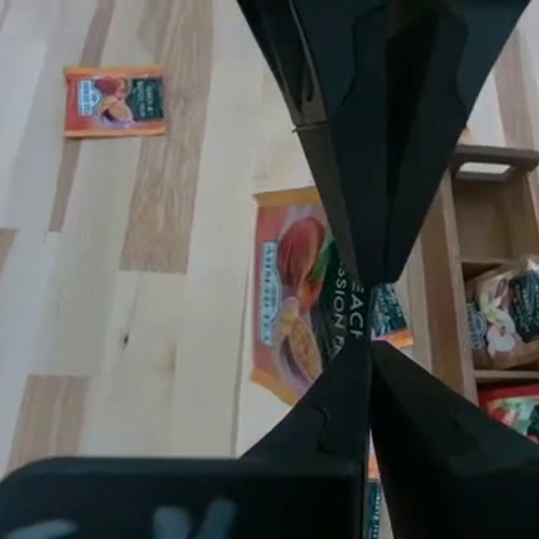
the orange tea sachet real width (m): 0.073
